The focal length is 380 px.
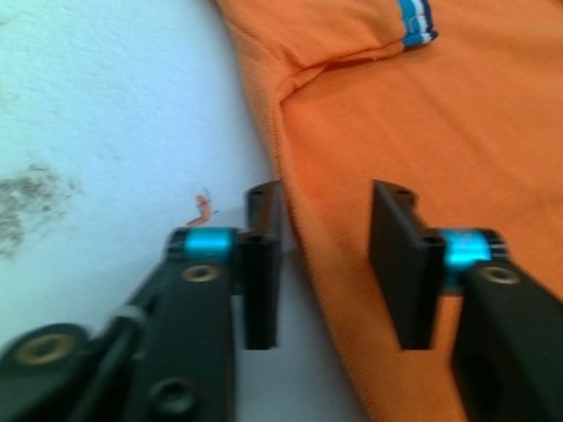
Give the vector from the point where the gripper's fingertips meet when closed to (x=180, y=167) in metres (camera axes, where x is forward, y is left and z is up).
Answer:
(0.009, 0.045, 0.021)

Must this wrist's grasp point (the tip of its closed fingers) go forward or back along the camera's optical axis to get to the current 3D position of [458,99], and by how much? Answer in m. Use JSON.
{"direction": "forward", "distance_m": 0.034}

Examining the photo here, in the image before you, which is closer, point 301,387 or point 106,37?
point 301,387

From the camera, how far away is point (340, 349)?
93mm

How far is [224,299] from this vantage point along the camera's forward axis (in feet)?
0.209

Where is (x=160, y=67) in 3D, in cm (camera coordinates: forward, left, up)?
(14.1, 4.4, 5.3)

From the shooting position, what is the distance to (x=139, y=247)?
0.109 m

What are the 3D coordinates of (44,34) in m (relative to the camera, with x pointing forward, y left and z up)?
(0.141, 0.086, 0.064)

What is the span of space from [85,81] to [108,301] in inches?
3.10

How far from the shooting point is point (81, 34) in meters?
0.144

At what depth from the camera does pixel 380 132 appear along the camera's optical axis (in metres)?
0.130

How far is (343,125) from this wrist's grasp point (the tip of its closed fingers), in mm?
40

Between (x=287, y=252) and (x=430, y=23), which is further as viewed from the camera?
(x=430, y=23)

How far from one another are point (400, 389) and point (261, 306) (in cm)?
4.0

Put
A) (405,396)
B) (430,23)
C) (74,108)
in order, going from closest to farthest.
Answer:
(405,396), (74,108), (430,23)

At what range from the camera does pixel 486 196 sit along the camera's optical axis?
122 millimetres

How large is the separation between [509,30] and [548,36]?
0.021 meters

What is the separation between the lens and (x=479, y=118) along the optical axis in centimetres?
14.3

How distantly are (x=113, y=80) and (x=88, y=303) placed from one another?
7.9cm

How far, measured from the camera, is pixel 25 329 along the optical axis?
9.5cm

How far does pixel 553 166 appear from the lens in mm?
136

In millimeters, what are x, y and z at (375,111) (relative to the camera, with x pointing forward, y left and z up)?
(135, -34, 35)

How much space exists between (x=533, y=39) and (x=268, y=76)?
5.27 inches

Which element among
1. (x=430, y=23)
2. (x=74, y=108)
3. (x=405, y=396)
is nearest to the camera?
(x=405, y=396)

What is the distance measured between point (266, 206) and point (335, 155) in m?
0.042

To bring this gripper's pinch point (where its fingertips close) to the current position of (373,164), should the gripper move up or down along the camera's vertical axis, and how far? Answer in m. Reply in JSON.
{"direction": "up", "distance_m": 0.022}

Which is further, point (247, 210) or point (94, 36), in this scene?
point (94, 36)
